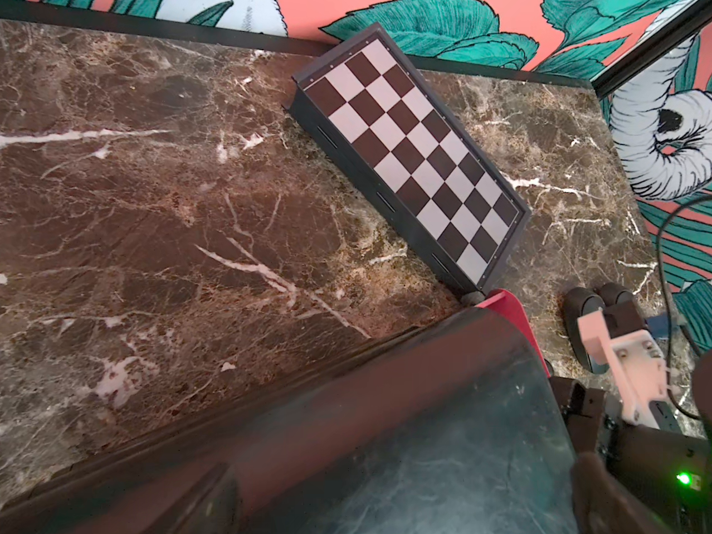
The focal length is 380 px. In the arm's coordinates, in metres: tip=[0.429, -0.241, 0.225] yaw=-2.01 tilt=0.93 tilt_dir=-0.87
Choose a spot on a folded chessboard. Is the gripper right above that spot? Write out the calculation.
Folded chessboard: pixel (410, 154)
Spot straight below the gripper: (364, 470)
Offset right in the image: about 0.098 m
Offset up in the image: about 0.229 m
Image right, in the arm's axes = (cos(yaw), sin(yaw)) = (cos(-2.01), sin(-2.01)) = (-0.425, -0.905)
Image up, in the arm's axes = (-sin(yaw), cos(yaw)) = (0.905, -0.425)
Move = offset right * image right + offset up * image up = 0.098 * (-0.425, -0.905) + 0.229 * (0.905, -0.425) = (0.166, -0.186) m
Target = tip + move = (0.429, -0.241) + (0.166, -0.186) = (0.595, -0.427) m
Distance to move = sqrt(0.166^2 + (-0.186)^2) = 0.249 m
Lined up (within 0.02 m)? 0.249 >= 0.02, so no
